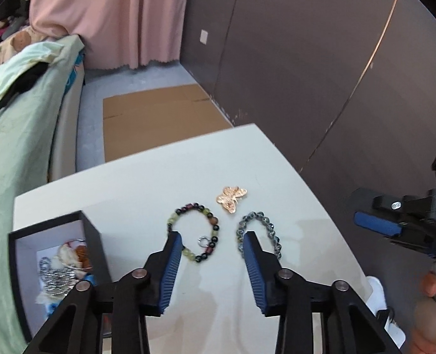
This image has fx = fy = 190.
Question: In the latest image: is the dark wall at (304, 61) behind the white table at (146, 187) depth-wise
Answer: Yes

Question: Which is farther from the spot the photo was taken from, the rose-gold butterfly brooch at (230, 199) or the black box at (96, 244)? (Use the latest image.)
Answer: rose-gold butterfly brooch

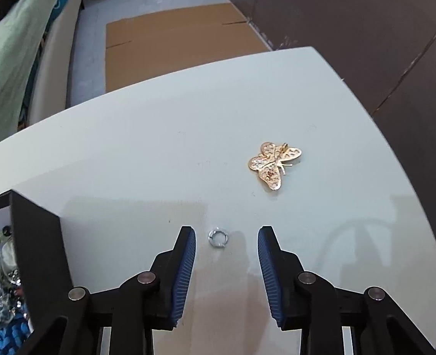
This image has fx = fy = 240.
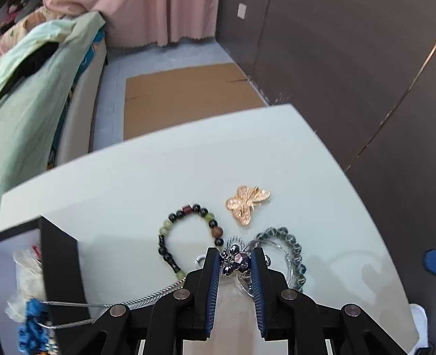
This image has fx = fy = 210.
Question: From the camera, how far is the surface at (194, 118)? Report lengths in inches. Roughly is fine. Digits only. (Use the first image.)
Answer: 40

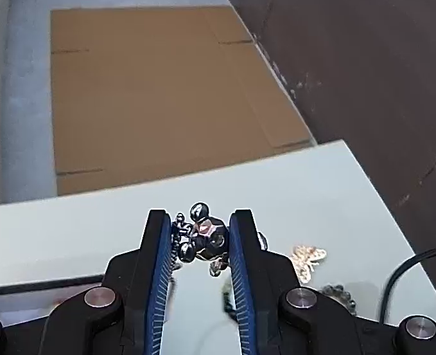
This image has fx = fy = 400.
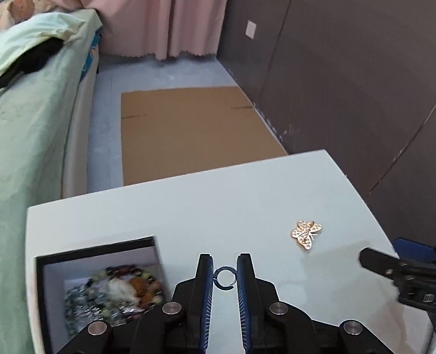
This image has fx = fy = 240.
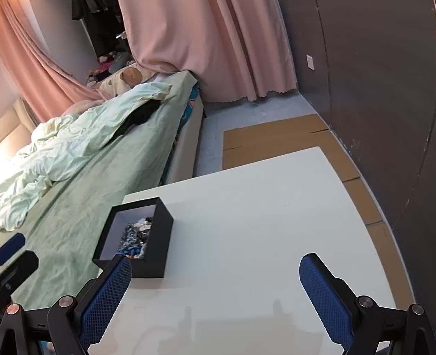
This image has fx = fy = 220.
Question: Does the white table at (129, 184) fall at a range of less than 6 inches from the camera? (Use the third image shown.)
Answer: No

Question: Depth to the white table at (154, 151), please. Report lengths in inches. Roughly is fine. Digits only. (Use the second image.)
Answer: 7

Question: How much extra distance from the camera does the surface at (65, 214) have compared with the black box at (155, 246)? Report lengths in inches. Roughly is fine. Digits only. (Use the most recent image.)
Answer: 9

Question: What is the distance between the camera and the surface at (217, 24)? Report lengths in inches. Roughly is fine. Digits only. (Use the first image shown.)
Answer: 34

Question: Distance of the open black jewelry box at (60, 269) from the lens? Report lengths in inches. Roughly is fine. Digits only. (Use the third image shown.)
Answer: 5

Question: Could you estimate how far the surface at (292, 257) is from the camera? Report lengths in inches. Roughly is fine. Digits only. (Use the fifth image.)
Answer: 10

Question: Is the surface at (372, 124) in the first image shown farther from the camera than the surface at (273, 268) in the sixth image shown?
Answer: Yes

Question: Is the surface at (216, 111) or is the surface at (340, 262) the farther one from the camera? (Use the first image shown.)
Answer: surface at (216, 111)

